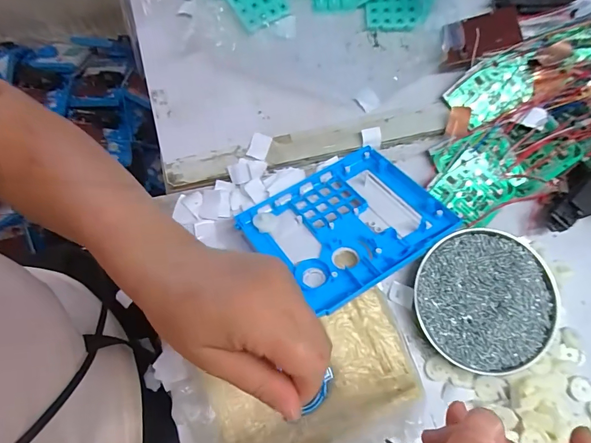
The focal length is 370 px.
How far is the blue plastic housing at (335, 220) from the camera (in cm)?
34.6
